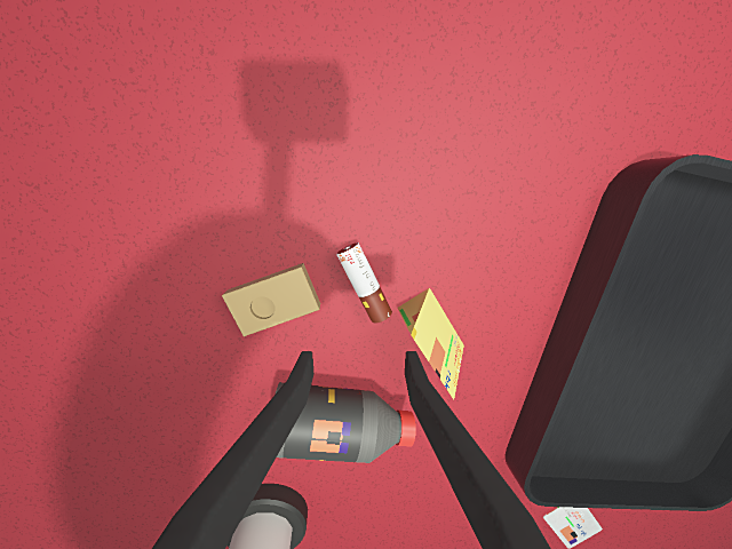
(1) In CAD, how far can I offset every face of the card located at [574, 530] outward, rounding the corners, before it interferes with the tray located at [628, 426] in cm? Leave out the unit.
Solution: 3.0
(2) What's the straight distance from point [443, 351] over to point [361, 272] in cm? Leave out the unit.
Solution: 10.0
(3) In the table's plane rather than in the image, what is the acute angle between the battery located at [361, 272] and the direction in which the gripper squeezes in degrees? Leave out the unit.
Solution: 65
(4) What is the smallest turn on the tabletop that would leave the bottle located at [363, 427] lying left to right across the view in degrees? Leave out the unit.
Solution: 11
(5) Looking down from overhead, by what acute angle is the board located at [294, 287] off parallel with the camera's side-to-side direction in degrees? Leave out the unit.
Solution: 19
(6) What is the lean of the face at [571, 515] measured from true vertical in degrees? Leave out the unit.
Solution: 90
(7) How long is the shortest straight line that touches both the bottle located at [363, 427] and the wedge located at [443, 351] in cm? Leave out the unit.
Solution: 4.4
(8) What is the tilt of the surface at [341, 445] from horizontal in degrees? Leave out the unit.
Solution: 9
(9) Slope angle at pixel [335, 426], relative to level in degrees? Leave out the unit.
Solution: 38
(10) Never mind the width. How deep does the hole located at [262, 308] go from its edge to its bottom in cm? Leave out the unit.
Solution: 0.4
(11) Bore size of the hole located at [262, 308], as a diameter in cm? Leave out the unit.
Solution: 2.0
